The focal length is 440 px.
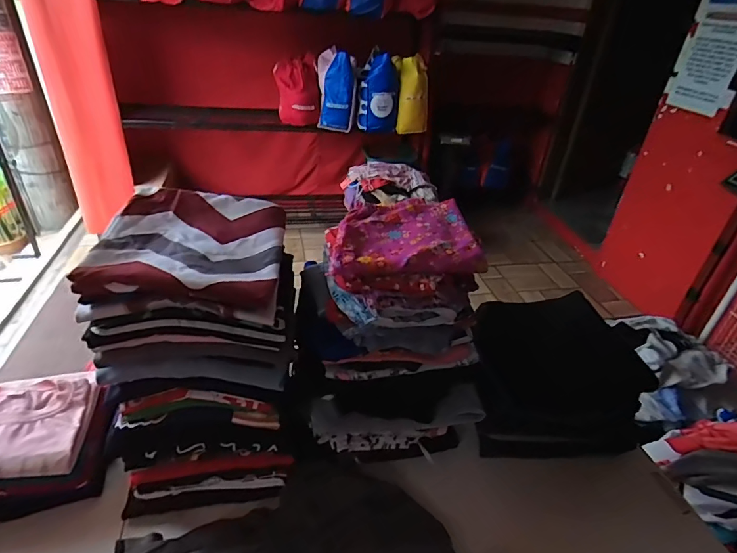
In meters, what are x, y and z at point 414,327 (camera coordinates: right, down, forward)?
(0.063, 0.069, 0.597)

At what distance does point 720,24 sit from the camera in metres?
1.888

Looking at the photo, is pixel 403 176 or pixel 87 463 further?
pixel 403 176

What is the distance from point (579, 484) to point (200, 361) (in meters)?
0.676

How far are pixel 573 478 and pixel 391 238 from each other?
0.555 meters

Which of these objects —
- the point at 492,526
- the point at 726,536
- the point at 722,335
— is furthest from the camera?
the point at 722,335

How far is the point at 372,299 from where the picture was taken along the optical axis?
1.862ft

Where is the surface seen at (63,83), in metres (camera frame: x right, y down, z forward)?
(-1.605, -1.014, 2.322)

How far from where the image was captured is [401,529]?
2.200 ft

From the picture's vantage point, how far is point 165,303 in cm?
49.1

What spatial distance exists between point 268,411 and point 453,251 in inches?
13.29

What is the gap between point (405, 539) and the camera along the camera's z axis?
2.161 ft

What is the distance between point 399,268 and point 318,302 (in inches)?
5.31

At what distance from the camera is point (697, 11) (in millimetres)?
2131

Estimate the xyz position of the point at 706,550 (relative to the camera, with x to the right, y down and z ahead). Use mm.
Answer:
(538, 437, 703)

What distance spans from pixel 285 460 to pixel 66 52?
252.5 cm

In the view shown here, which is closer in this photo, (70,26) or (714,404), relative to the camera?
(714,404)

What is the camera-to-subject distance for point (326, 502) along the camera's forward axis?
693 millimetres

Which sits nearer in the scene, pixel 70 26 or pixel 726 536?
pixel 726 536

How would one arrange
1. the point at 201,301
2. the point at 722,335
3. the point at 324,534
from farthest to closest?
the point at 722,335 > the point at 324,534 > the point at 201,301

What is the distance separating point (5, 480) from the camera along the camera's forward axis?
61.4cm

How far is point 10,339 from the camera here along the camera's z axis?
6.246ft

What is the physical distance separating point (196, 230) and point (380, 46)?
7.954ft
